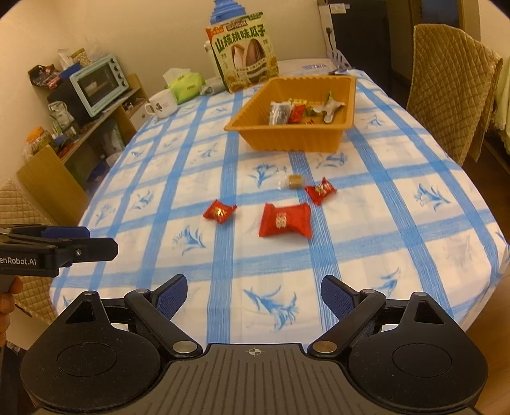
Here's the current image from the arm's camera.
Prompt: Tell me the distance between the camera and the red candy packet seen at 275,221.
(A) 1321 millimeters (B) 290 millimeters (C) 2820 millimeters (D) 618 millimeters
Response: B

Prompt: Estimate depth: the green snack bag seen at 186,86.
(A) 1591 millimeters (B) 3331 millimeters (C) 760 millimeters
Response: C

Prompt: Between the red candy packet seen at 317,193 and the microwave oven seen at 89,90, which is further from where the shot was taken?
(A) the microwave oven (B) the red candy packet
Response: A

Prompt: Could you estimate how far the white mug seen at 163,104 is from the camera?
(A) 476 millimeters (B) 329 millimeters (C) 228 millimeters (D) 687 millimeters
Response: D

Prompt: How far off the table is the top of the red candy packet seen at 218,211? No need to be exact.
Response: 18 millimeters

